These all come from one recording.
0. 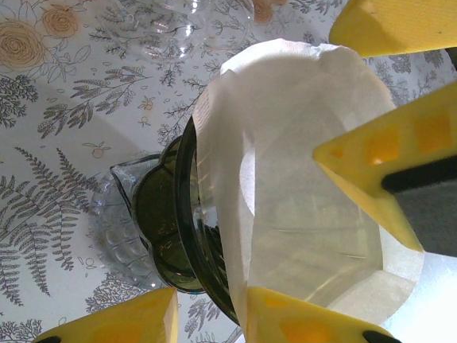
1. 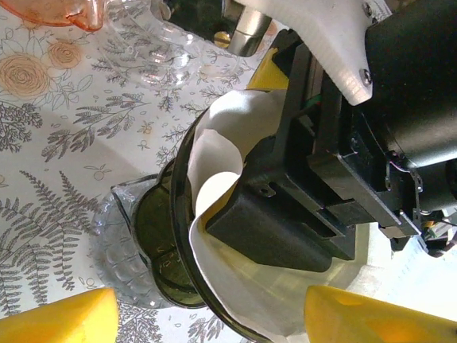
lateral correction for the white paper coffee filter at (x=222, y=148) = 0.4 centimetres to the right
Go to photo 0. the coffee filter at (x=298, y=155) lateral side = right
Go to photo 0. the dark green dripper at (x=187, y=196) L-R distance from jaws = 0.7 centimetres to the left
